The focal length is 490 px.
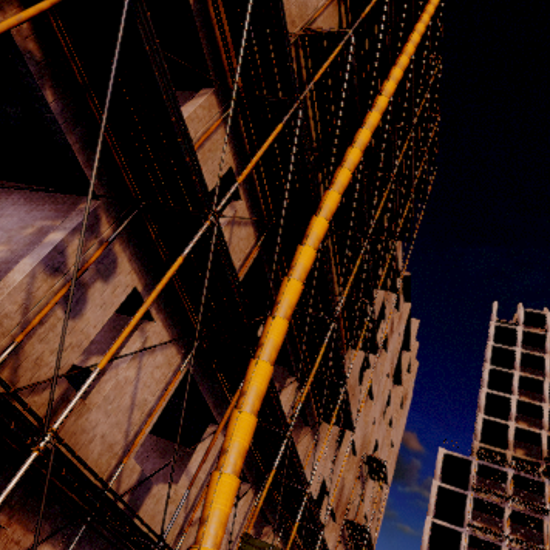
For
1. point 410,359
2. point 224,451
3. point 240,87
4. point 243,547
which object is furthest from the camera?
point 410,359

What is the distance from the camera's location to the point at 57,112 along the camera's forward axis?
7.30 meters

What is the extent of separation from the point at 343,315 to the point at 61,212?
16.1 meters

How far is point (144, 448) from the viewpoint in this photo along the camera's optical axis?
19.2 m

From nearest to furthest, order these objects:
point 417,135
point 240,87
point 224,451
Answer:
point 224,451
point 240,87
point 417,135

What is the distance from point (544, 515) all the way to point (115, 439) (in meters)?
61.0

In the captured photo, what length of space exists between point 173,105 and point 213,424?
982 centimetres

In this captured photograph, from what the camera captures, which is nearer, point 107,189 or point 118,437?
point 107,189

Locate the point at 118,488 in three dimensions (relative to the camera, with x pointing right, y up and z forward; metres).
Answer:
(-3.07, -4.16, 10.70)

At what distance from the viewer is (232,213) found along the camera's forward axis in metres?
12.6

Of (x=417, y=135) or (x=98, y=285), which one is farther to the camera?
(x=417, y=135)

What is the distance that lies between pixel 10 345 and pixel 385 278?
21369 mm

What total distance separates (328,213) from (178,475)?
1142 centimetres

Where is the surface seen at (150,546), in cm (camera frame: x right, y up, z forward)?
(-206, -450, 919)

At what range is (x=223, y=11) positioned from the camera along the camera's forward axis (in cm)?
1037

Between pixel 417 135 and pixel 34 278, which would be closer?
pixel 34 278

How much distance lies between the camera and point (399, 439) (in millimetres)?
52671

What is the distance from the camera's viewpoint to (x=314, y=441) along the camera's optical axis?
2243 cm

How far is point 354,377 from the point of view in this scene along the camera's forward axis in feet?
94.0

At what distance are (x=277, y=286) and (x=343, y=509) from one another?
70.4 feet

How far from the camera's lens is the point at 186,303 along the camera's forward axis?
36.3 ft

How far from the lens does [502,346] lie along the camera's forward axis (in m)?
75.0

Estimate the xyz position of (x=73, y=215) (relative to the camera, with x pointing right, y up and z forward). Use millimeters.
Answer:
(-3293, 1042, 8304)
